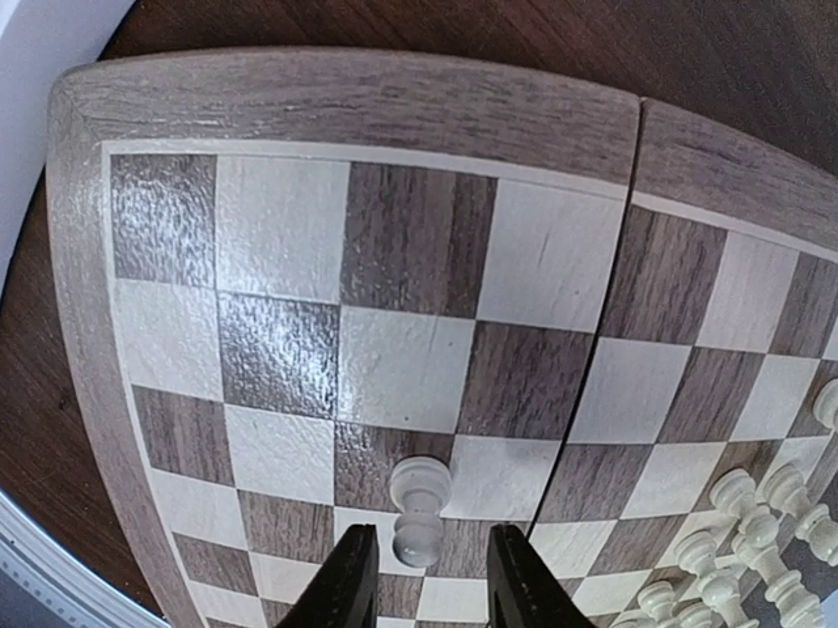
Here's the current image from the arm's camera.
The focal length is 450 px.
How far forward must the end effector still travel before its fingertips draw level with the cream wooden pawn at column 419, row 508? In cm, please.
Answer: 0.7 cm.
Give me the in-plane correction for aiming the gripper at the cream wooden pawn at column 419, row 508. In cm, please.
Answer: Left 0.3 cm, then up 0.7 cm.
